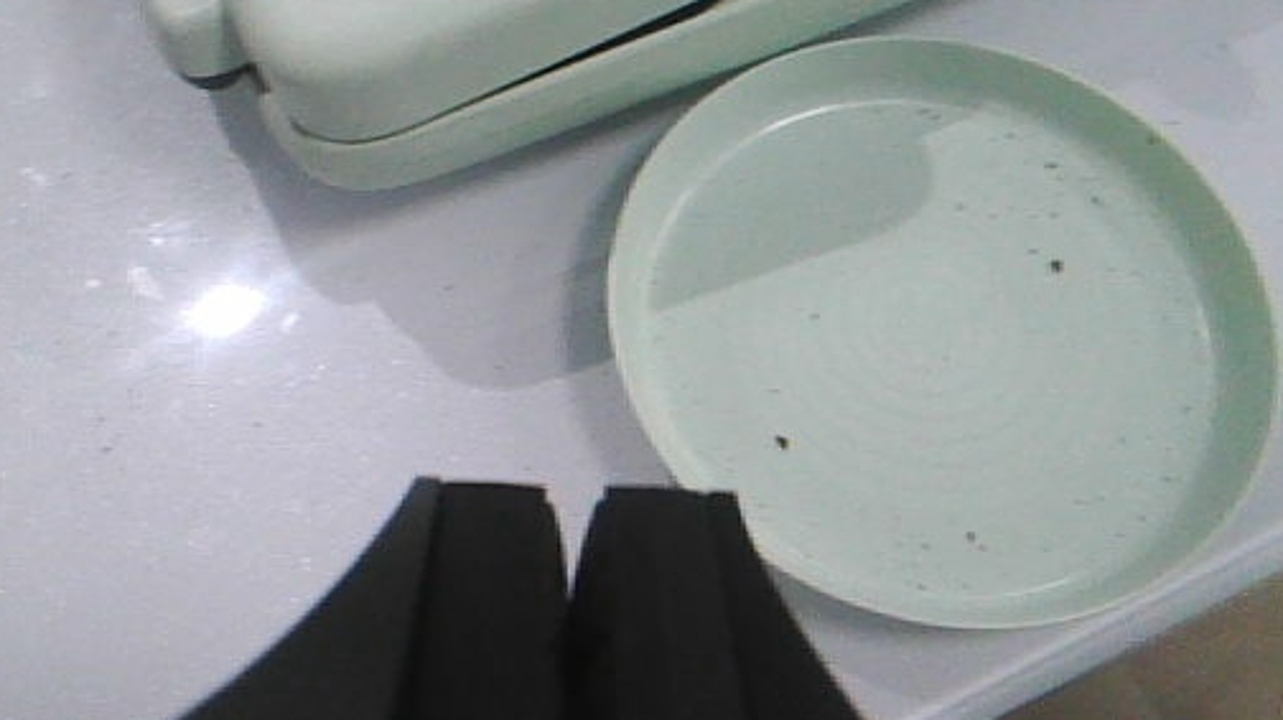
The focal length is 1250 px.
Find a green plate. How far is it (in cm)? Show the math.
Pixel: (935, 309)
Edges: (618, 225), (1263, 440)
Size in the image = √((1263 - 618)² + (440 - 225)²) = 680 px
True size ≈ 18.5 cm
Depth = focal length × true size / size in the image = 1250 × 18.5 / 680 = 34.0 cm
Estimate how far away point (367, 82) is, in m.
0.318
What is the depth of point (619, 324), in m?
0.354
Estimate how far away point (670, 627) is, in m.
0.091
